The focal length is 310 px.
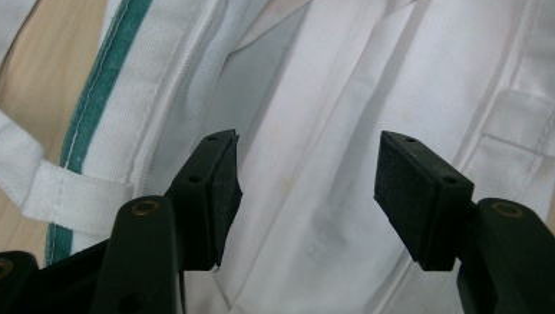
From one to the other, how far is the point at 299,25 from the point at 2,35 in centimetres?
20.1

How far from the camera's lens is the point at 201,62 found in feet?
0.47

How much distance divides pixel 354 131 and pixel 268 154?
2.09 inches

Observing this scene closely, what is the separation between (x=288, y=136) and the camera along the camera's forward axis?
0.19 m

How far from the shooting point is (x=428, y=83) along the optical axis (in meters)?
0.16

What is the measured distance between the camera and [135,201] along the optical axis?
0.08 metres

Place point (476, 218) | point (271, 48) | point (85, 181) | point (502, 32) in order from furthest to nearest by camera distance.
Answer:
point (271, 48) → point (502, 32) → point (85, 181) → point (476, 218)

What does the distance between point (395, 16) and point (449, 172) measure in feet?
0.42

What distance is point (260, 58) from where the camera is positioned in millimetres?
196

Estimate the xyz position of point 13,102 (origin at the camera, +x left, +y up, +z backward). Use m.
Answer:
(0.178, 0.037, -0.214)

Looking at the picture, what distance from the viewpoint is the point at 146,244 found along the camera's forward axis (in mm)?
62

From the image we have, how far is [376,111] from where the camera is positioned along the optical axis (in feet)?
0.53

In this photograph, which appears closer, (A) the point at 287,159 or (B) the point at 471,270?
(B) the point at 471,270

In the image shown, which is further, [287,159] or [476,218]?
[287,159]

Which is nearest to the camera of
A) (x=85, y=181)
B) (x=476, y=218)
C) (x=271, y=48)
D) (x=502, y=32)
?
(x=476, y=218)

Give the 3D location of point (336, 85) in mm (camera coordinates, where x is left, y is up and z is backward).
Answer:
(-36, 44, -189)

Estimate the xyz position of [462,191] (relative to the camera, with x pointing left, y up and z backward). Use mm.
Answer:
(-45, -8, -74)

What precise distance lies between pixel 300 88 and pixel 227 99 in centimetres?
4.6

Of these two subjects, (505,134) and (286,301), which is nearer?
(505,134)

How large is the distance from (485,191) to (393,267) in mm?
57

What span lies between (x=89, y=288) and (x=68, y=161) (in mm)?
78

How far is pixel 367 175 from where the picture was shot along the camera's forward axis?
15.9 cm

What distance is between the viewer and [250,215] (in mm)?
189
